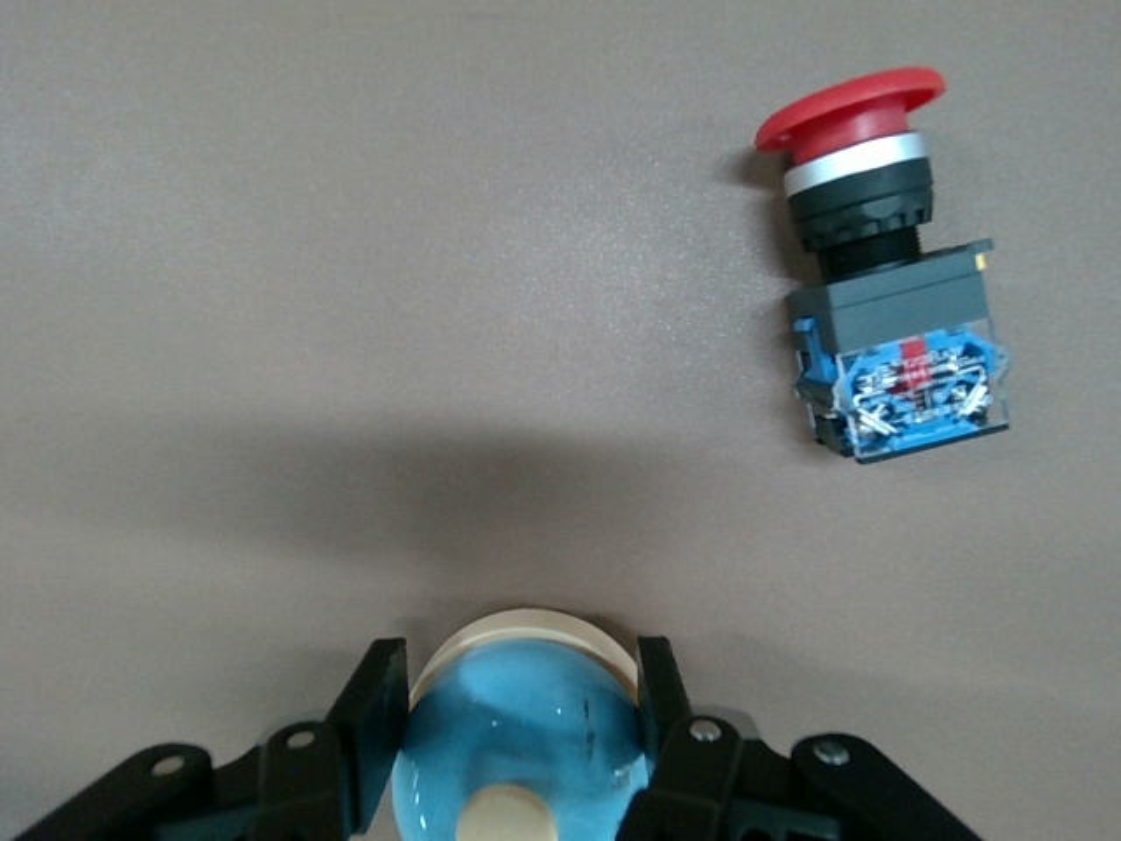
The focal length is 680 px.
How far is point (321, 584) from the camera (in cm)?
17.9
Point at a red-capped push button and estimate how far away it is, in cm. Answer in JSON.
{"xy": [862, 109], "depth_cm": 13.3}
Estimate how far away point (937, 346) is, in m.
0.14
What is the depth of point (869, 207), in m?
0.14
